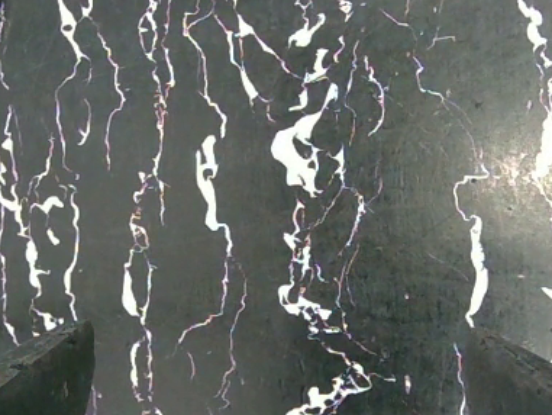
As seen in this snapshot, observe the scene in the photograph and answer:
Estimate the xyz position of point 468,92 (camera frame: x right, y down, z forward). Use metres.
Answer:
(0.094, -0.056, 0.309)

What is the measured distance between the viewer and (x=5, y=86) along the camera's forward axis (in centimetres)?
40.5

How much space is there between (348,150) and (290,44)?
6.5 centimetres

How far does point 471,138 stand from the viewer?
0.31 meters

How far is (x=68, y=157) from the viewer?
0.39m

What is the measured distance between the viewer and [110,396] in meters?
0.37

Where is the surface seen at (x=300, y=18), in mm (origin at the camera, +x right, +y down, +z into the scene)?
(13, -99, 340)

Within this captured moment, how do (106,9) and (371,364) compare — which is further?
(106,9)

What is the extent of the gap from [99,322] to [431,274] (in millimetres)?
199

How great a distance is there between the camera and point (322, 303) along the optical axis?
0.33 metres

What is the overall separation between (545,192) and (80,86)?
0.884 ft

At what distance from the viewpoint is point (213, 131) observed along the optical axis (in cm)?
35.5

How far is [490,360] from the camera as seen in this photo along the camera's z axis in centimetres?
12.8

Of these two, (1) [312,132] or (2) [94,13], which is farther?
(2) [94,13]

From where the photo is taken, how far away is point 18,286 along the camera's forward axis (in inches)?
15.65

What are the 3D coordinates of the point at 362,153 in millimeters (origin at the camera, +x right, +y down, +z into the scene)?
(45, -27, 325)

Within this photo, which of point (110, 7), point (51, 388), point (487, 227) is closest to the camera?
point (51, 388)

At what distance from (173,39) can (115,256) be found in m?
0.13

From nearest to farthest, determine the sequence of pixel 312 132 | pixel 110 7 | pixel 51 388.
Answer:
pixel 51 388
pixel 312 132
pixel 110 7

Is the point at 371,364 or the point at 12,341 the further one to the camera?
the point at 12,341

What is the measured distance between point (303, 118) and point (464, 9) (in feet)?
0.31

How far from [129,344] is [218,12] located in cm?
19.7

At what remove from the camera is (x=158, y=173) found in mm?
366
